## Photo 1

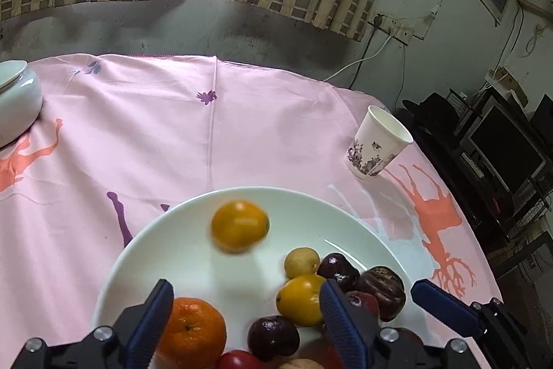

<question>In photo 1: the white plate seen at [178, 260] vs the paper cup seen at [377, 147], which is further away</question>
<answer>the paper cup</answer>
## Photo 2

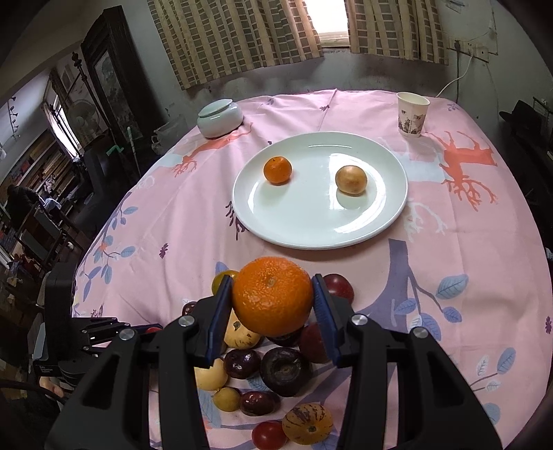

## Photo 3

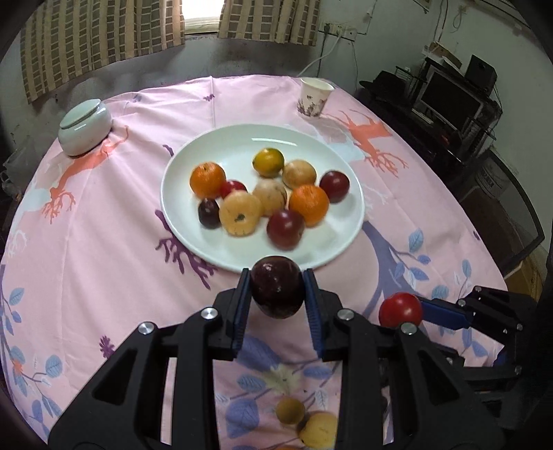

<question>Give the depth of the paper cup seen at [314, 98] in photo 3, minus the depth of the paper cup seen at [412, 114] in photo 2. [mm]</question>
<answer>77 millimeters</answer>
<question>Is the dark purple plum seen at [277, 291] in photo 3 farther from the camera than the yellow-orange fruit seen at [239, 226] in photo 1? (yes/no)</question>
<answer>no</answer>
